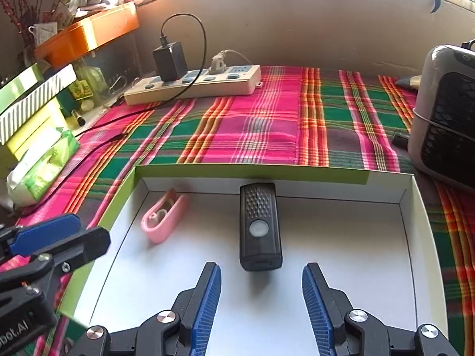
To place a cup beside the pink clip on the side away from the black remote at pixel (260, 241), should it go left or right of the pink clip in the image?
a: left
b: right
a
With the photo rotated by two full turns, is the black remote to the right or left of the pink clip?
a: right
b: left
a
